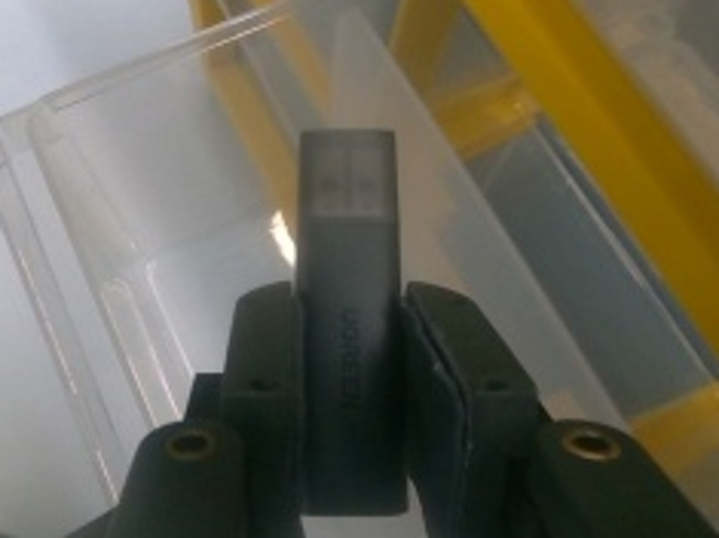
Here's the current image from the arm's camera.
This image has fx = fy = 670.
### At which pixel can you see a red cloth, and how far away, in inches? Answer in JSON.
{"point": null, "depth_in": null}

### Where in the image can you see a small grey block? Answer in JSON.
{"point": [347, 310]}

